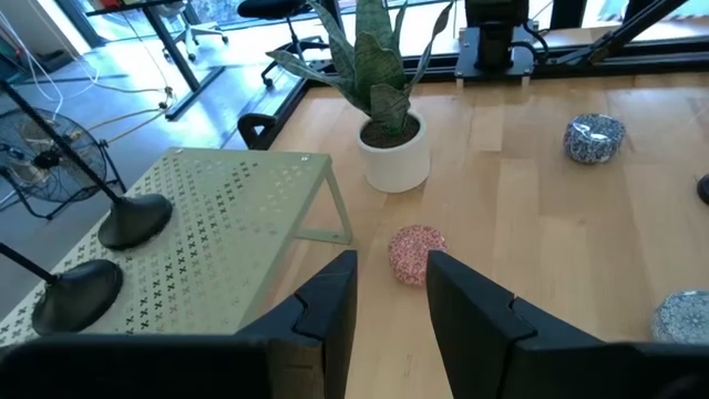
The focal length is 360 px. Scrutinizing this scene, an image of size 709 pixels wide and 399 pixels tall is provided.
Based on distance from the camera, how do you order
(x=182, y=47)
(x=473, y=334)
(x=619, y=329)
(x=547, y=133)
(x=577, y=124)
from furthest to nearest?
(x=182, y=47), (x=547, y=133), (x=577, y=124), (x=619, y=329), (x=473, y=334)

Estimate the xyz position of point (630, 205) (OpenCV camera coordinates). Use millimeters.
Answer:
(311, 3, 405)

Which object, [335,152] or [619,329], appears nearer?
[619,329]

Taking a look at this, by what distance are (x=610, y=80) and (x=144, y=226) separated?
0.68 metres

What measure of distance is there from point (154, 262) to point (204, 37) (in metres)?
4.09

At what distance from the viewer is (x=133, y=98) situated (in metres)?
3.15

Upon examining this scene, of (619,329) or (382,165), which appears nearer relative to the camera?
(619,329)

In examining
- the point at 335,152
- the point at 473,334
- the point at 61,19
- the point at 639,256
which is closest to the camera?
the point at 473,334

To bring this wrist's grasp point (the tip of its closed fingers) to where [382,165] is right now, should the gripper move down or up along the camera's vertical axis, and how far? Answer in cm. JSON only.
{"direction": "up", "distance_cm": 6.7}

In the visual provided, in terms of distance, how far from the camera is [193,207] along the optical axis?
1.128 feet

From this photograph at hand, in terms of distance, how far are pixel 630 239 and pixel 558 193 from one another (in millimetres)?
90

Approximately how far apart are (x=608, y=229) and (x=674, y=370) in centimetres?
43.2

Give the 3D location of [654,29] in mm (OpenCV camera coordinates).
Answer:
(524, -308, 628)

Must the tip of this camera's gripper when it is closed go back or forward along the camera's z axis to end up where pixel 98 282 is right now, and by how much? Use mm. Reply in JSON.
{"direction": "forward", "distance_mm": 172}

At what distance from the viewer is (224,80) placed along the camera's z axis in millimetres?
3023

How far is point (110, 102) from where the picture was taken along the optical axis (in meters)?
3.22

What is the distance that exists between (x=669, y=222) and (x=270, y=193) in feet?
1.38

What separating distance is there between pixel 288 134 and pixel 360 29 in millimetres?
286

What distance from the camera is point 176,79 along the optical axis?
3.23 m

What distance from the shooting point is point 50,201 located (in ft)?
7.09

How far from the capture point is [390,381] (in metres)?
0.33

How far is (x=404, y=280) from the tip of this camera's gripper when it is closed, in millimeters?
281

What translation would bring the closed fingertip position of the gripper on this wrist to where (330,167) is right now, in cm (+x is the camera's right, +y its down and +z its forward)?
(-3.8, -5.5, 25.7)

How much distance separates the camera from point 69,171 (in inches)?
82.01

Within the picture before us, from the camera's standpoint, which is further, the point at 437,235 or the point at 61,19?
the point at 61,19

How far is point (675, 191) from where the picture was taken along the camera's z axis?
40.5cm

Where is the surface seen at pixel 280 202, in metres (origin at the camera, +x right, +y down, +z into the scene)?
(-0.070, -0.001, 0.325)
